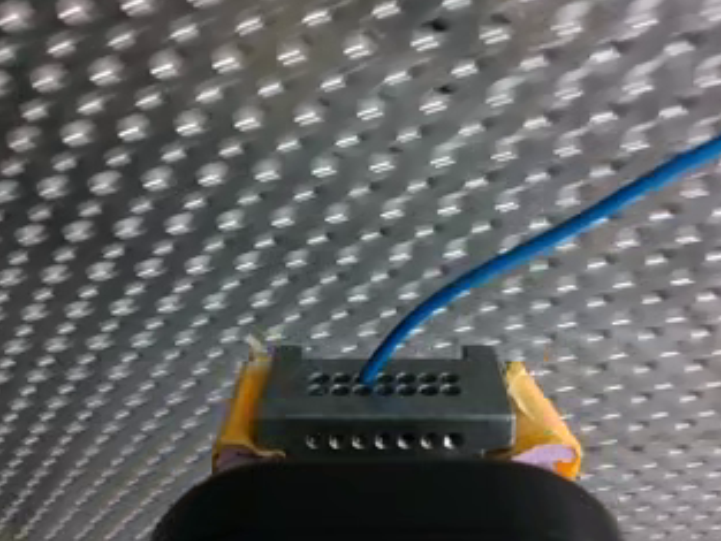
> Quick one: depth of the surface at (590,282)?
259mm
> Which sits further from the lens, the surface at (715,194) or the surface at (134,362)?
the surface at (134,362)
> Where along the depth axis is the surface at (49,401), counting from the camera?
338mm
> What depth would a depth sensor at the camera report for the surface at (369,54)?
207mm
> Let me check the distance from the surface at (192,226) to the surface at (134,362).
90mm
